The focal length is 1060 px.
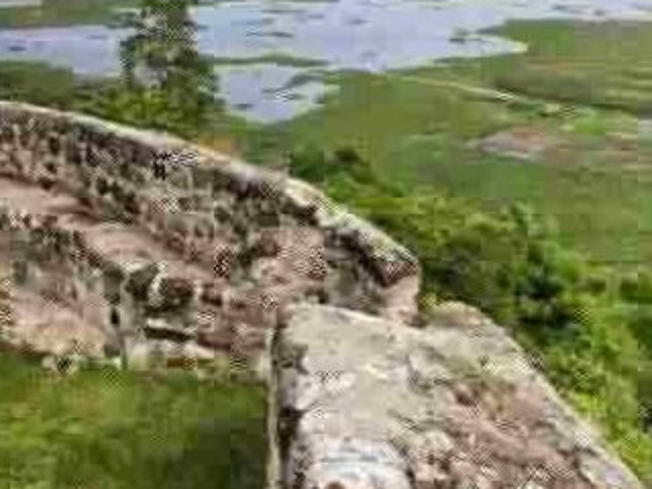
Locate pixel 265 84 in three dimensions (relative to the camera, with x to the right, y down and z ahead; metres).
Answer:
(-4.11, -10.96, 72.54)

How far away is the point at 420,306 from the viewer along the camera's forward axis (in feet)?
24.1

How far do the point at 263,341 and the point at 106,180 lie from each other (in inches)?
95.3

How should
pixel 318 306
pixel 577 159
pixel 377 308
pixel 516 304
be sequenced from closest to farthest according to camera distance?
pixel 318 306, pixel 377 308, pixel 516 304, pixel 577 159

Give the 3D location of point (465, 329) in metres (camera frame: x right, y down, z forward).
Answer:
(0.78, 0.48, 6.36)

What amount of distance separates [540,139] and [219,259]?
52390mm

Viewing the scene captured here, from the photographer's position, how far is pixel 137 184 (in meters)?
8.55

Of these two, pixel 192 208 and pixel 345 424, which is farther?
pixel 192 208

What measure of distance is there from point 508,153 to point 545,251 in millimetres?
32255

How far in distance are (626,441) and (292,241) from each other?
690 cm

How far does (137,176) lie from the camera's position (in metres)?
8.55

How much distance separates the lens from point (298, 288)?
23.6ft

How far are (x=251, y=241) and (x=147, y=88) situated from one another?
31.3 m

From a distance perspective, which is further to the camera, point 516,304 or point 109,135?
point 516,304

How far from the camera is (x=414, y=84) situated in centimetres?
7253

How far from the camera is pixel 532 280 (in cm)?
2124

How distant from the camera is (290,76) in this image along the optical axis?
7654cm

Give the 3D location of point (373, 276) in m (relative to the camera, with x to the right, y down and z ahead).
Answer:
(0.28, 0.19, 6.73)

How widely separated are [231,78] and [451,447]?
239 feet

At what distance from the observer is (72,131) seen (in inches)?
371

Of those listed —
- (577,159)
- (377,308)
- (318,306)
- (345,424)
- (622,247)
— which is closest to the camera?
(345,424)

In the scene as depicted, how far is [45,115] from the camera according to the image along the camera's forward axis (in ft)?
32.1
